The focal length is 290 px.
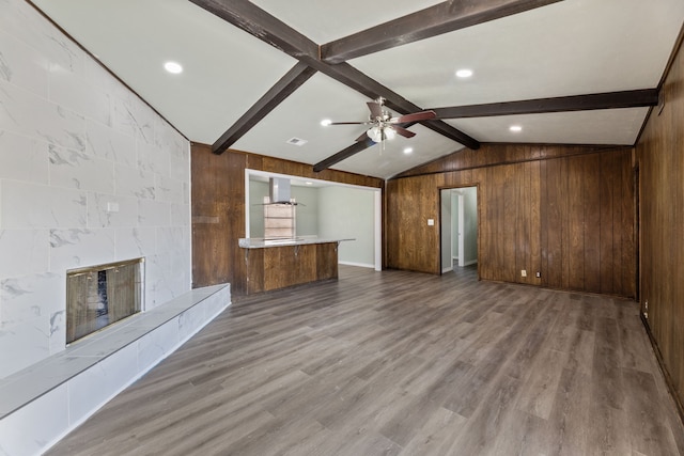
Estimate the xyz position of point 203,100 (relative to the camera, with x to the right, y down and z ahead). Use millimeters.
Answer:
(-1655, -1521, 3475)

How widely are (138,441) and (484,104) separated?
478 centimetres

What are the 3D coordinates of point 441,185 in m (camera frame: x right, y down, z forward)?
(2.38, -1.02, 6.91)

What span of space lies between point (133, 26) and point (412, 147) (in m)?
4.73

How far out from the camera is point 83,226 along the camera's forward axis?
251 centimetres

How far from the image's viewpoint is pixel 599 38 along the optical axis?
7.41ft

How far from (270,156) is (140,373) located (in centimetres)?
397

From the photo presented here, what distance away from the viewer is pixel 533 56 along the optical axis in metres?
2.63

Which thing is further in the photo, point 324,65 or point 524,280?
point 524,280

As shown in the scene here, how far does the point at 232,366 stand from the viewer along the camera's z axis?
2631 millimetres

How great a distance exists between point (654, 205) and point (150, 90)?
5.43 m

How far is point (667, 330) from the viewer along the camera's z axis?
2416 mm

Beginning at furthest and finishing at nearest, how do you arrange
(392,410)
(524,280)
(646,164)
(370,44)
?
1. (524,280)
2. (646,164)
3. (370,44)
4. (392,410)

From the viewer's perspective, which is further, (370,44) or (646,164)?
(646,164)

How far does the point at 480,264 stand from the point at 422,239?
1479 millimetres

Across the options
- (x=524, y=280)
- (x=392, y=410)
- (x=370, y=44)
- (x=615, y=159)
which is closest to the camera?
(x=392, y=410)

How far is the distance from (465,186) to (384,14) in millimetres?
4983

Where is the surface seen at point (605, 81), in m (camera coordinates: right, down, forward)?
(2.65, -1.47, 2.92)

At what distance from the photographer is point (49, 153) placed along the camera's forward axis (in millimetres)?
2193

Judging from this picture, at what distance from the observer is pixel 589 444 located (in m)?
1.71

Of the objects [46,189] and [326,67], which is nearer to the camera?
[46,189]

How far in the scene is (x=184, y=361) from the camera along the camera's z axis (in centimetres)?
274

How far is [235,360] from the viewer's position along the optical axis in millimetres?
2748
